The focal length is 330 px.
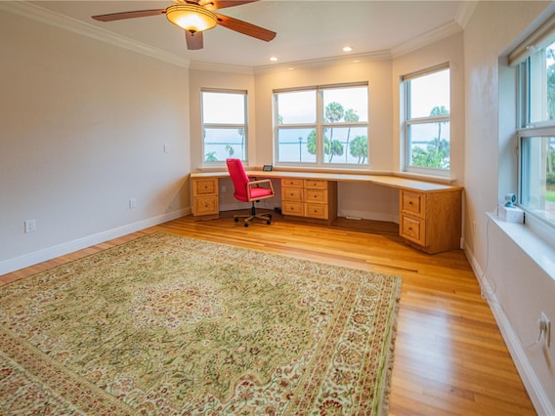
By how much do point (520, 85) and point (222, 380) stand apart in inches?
100

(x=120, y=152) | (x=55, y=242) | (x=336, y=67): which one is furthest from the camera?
(x=336, y=67)

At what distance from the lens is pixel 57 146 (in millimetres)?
3563

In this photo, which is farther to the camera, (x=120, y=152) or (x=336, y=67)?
(x=336, y=67)

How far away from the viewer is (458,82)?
3686mm

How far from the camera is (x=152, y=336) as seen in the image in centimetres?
207

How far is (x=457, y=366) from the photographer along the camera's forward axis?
1.77 m

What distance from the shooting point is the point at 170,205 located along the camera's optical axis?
5.26m

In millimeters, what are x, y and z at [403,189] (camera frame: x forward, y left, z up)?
(3946, -1499, 217)

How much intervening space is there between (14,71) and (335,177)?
3906 mm

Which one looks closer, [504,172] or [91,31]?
[504,172]

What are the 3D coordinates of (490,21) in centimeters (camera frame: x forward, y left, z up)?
(248, -159, 139)

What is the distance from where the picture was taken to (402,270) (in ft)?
10.3

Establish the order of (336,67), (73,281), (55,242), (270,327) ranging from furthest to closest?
1. (336,67)
2. (55,242)
3. (73,281)
4. (270,327)

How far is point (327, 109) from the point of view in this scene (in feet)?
17.7

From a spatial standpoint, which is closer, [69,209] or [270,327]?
[270,327]

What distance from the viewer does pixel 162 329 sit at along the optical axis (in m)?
2.14

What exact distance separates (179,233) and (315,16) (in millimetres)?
3132

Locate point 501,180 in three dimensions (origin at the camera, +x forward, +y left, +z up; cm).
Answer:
(227, -153, 19)

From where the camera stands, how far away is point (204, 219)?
531 centimetres

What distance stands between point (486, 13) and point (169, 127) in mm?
4192

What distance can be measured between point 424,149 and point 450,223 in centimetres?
130

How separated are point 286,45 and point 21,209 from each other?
3.72m
